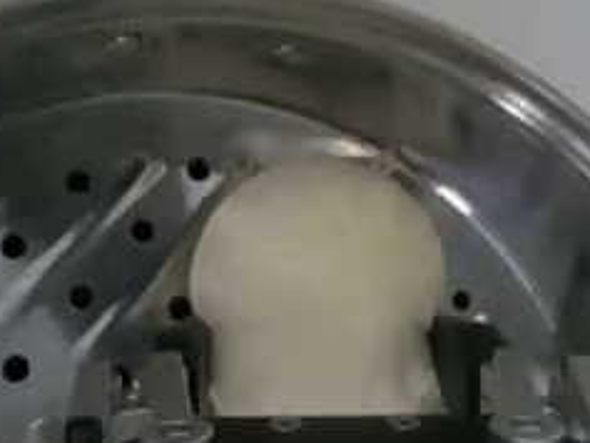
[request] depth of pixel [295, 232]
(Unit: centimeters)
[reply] around 22.8 centimeters
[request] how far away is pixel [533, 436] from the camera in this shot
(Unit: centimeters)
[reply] around 15.9 centimeters
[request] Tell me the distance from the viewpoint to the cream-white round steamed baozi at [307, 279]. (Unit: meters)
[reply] around 0.222 meters
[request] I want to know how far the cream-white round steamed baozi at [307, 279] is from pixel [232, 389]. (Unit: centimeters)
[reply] around 3.4 centimeters
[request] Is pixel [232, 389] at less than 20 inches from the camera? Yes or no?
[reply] yes
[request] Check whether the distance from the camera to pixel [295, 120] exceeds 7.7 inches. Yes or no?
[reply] yes
